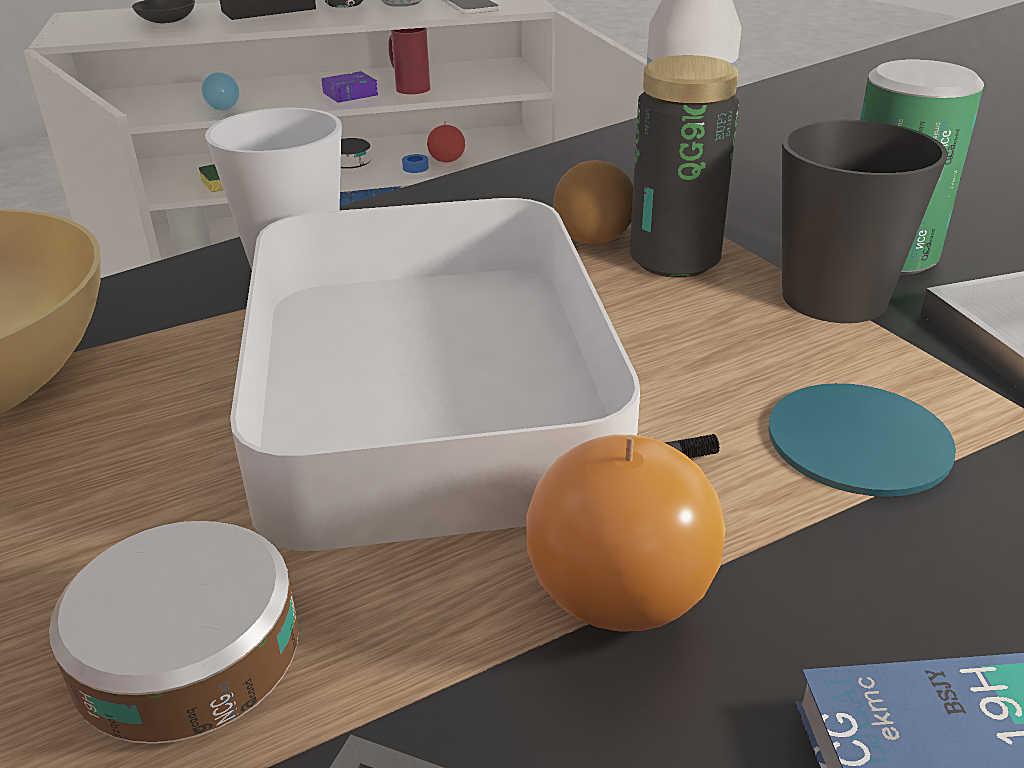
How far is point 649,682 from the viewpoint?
361 millimetres

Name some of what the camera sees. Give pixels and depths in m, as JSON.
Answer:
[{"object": "jar", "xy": [683, 164], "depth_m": 0.580}, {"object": "can", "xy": [175, 631], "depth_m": 0.339}]

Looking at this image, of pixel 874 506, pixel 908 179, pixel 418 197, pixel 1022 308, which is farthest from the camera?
pixel 418 197

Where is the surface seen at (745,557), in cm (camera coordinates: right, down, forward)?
(10.0, 7.5, 41.5)

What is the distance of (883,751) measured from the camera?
0.314m

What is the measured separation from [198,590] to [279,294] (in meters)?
0.282

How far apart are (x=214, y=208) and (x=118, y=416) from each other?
165.7cm

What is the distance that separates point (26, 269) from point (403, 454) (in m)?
0.315

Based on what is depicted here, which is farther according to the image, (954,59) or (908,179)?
(954,59)

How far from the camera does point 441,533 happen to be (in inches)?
16.83

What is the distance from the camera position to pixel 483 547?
0.422 m

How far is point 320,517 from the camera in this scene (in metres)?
0.412

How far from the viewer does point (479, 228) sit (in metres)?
0.617

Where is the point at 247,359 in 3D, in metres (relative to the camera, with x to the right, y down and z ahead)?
(-0.128, -0.012, 0.467)

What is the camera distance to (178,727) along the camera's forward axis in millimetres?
334

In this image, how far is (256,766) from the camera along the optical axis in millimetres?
334

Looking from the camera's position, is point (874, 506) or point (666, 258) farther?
point (666, 258)

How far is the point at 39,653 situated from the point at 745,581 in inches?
11.19
